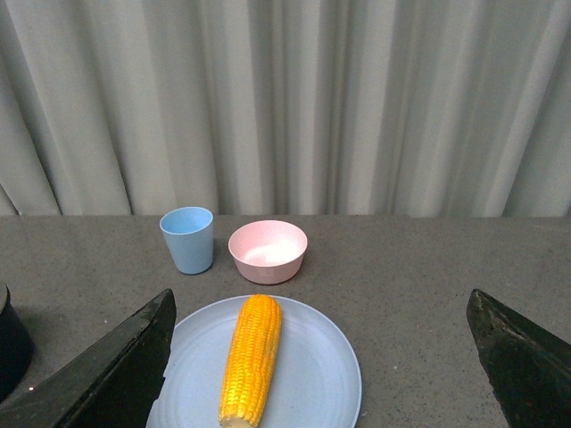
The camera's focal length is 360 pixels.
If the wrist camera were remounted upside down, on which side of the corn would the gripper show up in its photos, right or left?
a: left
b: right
a
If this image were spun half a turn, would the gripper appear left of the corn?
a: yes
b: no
a
